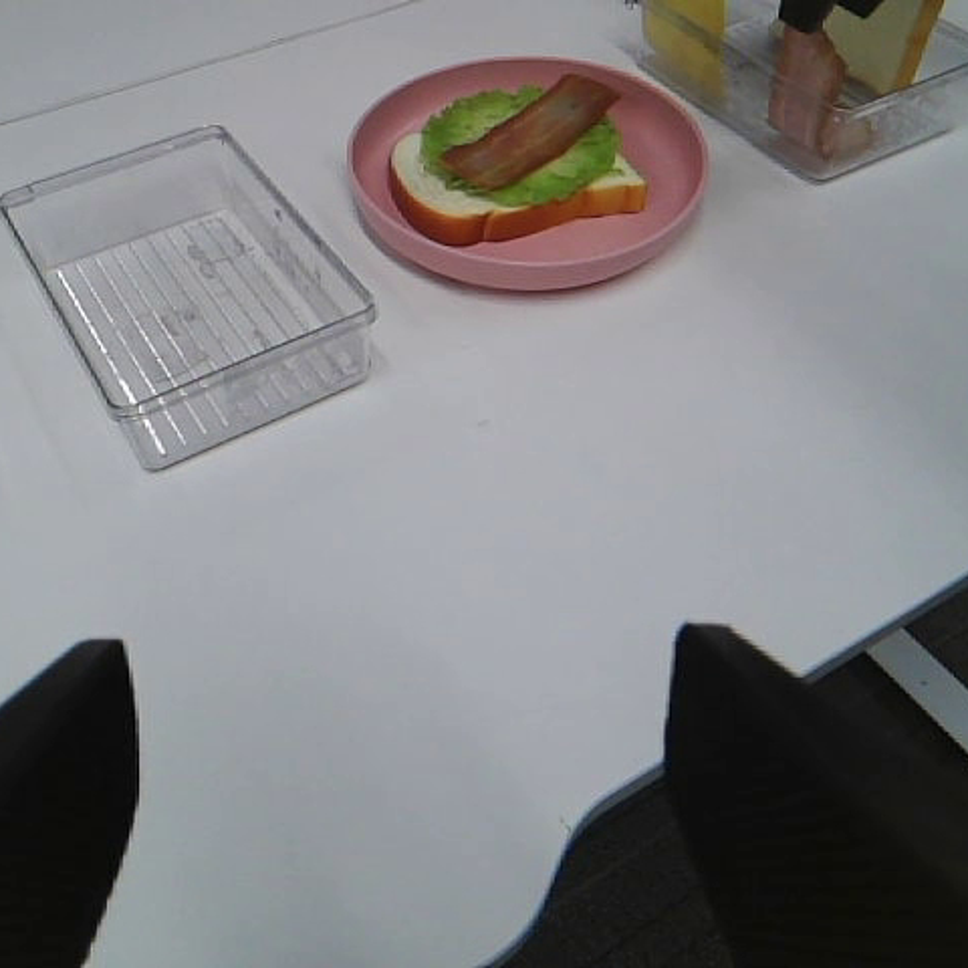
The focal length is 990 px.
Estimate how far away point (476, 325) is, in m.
0.531
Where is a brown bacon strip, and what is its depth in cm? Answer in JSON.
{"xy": [565, 111], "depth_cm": 59.8}
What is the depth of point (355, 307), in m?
0.495
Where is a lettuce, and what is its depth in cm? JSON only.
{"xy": [466, 119], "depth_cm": 61.1}
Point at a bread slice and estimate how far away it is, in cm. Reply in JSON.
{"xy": [452, 216], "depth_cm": 55.7}
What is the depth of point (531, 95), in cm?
62.6
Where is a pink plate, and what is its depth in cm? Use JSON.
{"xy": [587, 251], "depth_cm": 56.4}
